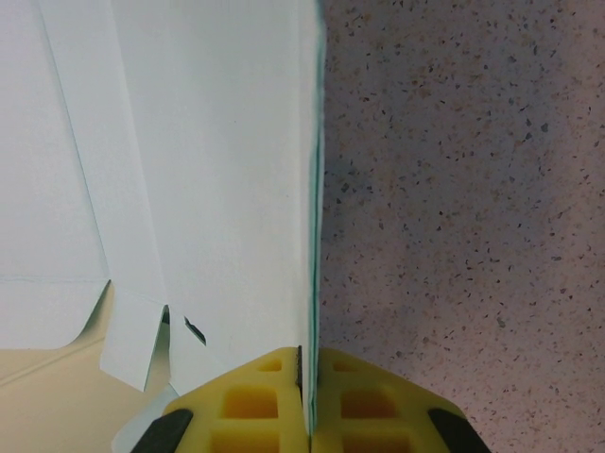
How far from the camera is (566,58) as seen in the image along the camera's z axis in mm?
179

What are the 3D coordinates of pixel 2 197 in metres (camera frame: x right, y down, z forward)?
(-0.151, -0.016, 0.183)

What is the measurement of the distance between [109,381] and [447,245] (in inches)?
7.89

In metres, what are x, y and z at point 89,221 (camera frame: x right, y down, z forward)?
(-0.107, -0.004, 0.183)

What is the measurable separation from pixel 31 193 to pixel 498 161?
237 mm

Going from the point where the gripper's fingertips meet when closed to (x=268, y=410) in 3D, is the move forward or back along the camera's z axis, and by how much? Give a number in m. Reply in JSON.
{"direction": "back", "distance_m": 0.022}

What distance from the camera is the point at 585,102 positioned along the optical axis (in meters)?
0.18

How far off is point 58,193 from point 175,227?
0.245 feet

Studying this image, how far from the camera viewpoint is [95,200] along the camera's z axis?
0.582 ft

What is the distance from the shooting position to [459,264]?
203mm

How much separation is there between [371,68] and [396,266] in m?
0.10

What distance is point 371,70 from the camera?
179 mm

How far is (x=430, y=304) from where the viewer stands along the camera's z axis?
0.21 m

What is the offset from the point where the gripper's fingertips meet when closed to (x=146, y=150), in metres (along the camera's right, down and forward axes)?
(-0.066, -0.068, 0.059)

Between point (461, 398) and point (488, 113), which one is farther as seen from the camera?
point (461, 398)

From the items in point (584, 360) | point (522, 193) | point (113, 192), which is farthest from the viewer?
point (584, 360)

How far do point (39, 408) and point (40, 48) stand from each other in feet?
0.62

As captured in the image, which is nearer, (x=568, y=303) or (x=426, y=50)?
(x=426, y=50)

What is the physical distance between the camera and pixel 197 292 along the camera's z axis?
0.15 metres

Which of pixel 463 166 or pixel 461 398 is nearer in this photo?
pixel 463 166

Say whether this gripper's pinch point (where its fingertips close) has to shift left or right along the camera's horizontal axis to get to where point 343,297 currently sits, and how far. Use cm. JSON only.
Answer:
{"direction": "right", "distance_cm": 2.1}

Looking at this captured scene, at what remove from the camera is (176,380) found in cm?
18.9

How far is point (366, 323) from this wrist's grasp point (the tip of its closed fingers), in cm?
12.3

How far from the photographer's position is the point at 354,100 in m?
0.18

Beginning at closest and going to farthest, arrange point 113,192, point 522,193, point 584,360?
point 113,192 < point 522,193 < point 584,360

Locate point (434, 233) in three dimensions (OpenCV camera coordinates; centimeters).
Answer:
(7.0, 0.2, 19.8)

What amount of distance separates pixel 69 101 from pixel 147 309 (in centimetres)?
10.3
